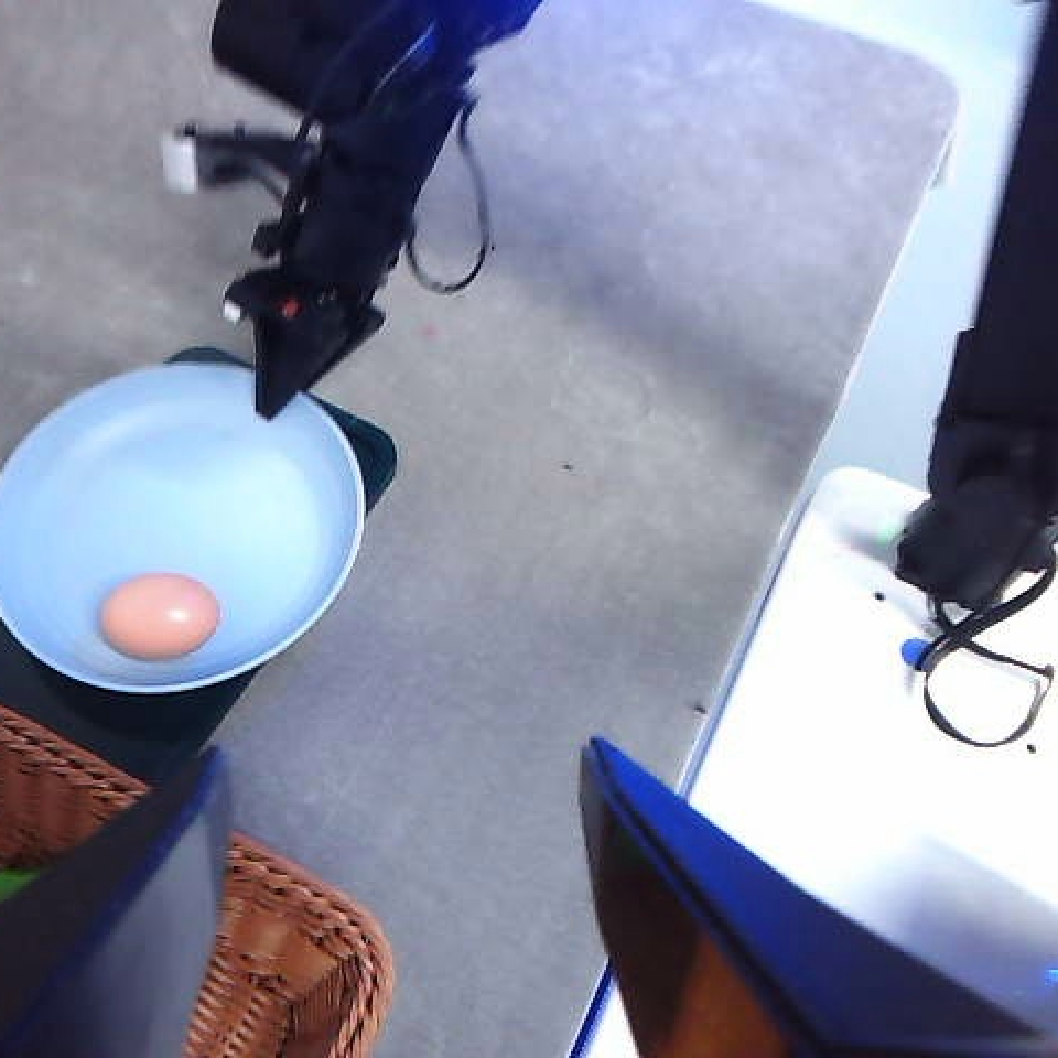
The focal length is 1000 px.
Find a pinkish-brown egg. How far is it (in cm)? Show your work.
Location: (159, 613)
Opposite edges: (100, 617), (219, 617)
Apparent size = 219 - 100 = 119 px
Actual size ~ 5.9 cm
Distance from the camera = focal length * actual size / apparent size = 1000 * 5.9 / 119 = 49.6 cm
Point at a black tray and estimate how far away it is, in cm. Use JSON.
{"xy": [378, 455], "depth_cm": 60.6}
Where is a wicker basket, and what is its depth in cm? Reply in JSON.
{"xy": [314, 937], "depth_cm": 41.9}
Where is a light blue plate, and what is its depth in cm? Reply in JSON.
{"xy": [173, 474], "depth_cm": 59.2}
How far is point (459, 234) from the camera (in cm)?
71.5
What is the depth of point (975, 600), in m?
0.535
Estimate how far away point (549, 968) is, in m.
0.463
